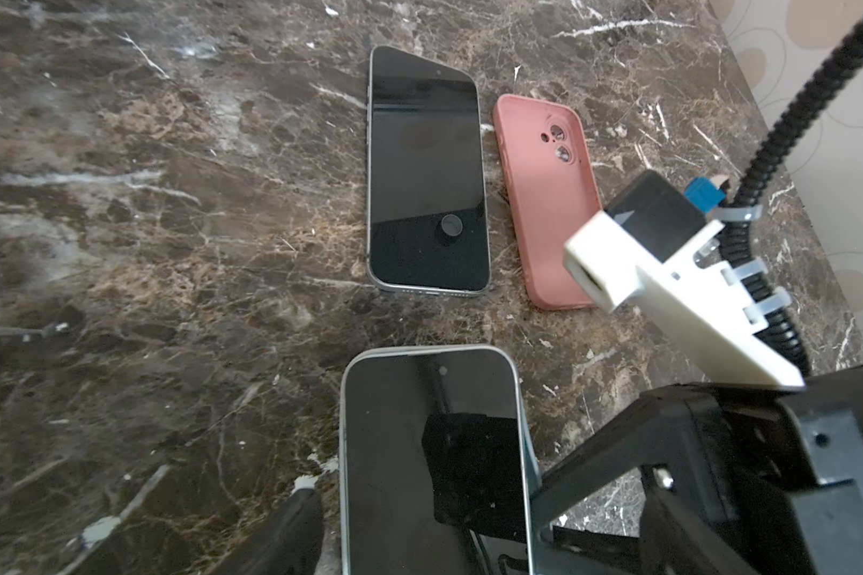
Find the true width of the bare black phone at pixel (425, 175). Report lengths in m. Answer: 0.072 m
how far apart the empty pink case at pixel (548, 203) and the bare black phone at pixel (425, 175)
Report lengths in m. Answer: 0.093 m
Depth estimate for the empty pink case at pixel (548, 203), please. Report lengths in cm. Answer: 25.8 cm
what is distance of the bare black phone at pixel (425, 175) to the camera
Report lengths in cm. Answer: 21.4 cm
